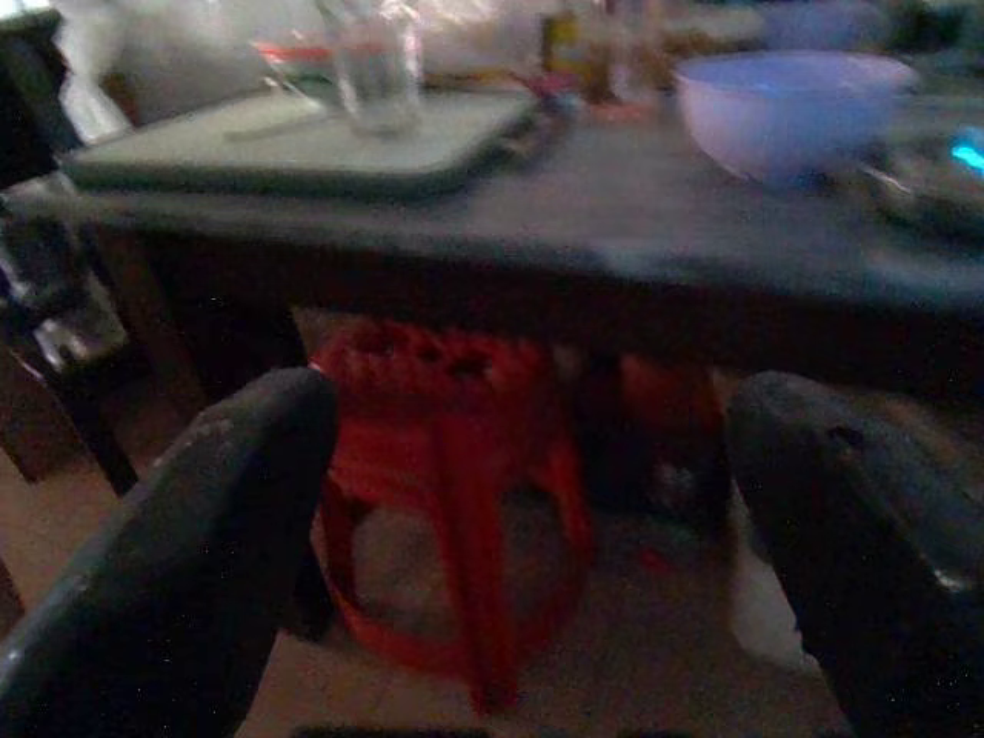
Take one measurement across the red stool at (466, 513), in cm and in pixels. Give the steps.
True size: about 34.0 cm
Edges: (323, 523), (582, 505)
Size in pixels = sqrt((582 - 323)^2 + (523 - 505)^2) = 260 px
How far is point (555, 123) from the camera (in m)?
0.549
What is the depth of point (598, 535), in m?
1.024
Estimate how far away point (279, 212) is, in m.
0.413
